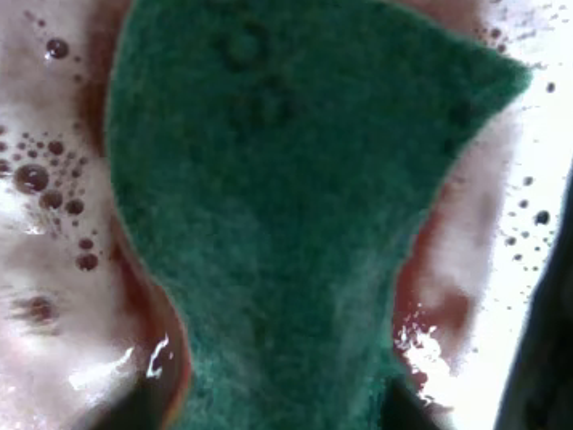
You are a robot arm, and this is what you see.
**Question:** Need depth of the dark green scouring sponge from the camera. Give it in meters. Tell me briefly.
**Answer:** The depth is 0.081 m.

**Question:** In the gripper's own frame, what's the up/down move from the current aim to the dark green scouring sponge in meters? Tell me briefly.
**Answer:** Shift 0.052 m up to line up.

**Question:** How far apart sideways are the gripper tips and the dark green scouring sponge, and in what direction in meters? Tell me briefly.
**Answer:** About 0.006 m right.

